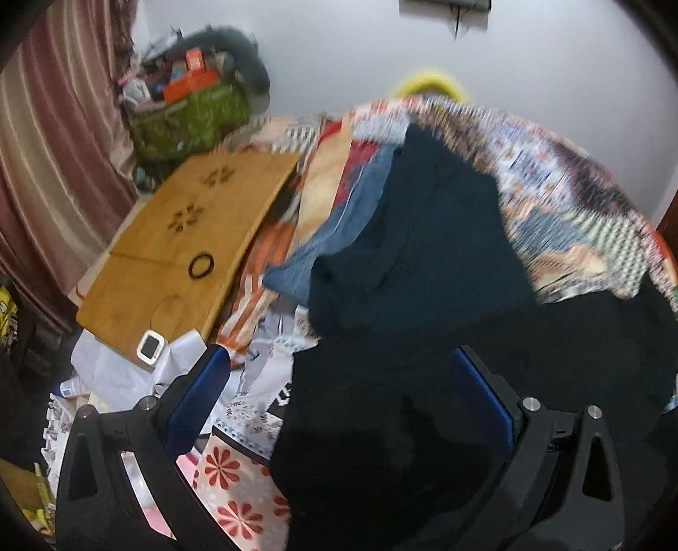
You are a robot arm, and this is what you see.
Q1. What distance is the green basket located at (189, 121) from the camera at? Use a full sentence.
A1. The distance from the camera to the green basket located at (189, 121) is 88.9 cm.

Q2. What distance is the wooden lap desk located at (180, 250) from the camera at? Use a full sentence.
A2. The distance from the camera to the wooden lap desk located at (180, 250) is 36.5 cm.

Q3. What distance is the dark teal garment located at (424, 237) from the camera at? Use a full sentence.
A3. The distance from the camera to the dark teal garment located at (424, 237) is 28.1 cm.

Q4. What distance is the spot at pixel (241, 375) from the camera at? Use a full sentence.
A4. The distance from the camera to the spot at pixel (241, 375) is 29.5 cm.

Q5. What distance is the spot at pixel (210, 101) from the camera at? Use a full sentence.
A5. The distance from the camera to the spot at pixel (210, 101) is 90.0 cm.

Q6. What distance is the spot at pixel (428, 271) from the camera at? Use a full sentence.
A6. The distance from the camera to the spot at pixel (428, 271) is 26.3 cm.

